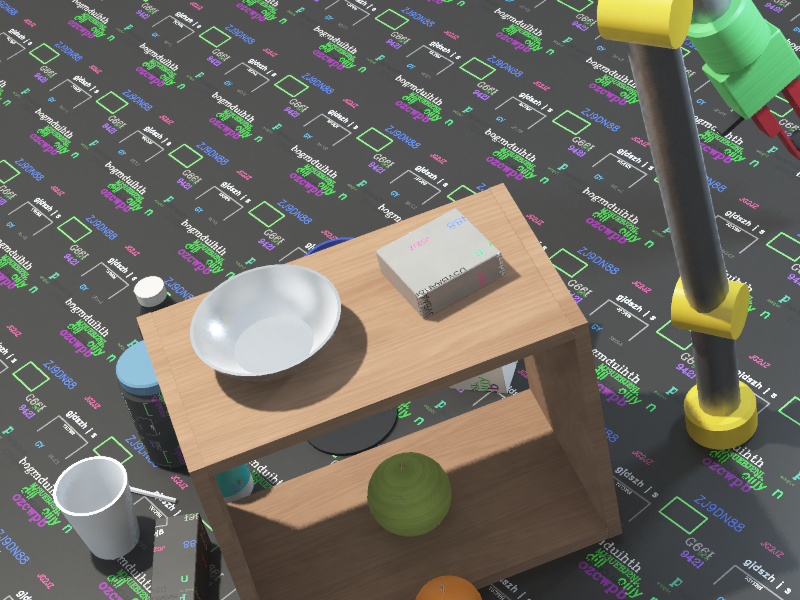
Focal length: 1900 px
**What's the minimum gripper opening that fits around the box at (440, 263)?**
The box at (440, 263): about 0.09 m.

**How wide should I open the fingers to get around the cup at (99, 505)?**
Probably around 0.06 m.

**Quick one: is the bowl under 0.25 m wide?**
Yes.

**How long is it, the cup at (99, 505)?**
Roughly 0.10 m at its longest.

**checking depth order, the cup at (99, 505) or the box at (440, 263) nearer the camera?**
Pretty sure it's the box.

